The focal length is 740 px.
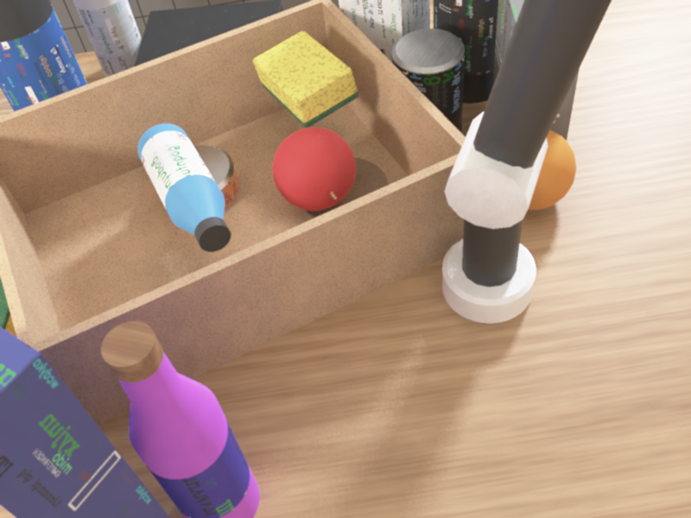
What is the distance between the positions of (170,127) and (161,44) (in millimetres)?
218

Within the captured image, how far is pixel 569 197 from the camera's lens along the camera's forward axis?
29.65 inches

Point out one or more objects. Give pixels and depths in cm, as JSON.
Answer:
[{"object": "bottle", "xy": [180, 429], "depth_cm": 45.1}, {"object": "sponge", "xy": [306, 78], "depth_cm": 72.9}]

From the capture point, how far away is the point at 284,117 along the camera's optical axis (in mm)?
871

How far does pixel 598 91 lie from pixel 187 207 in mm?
492

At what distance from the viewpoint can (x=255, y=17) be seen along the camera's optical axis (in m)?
0.930

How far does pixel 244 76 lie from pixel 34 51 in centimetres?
21.8

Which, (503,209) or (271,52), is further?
(271,52)

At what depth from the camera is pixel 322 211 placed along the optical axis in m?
0.764

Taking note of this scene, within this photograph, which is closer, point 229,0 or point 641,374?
point 641,374

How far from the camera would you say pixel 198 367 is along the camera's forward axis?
65.4cm

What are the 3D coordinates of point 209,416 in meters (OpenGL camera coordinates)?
(-0.086, -0.100, -0.469)

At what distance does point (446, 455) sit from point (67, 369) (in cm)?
30.6

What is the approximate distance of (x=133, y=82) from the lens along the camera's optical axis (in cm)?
76.5

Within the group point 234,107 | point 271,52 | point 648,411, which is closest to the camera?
point 648,411

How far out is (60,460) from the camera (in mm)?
388

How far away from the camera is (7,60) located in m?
0.770

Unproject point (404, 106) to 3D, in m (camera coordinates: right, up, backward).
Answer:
(0.057, 0.148, -0.720)
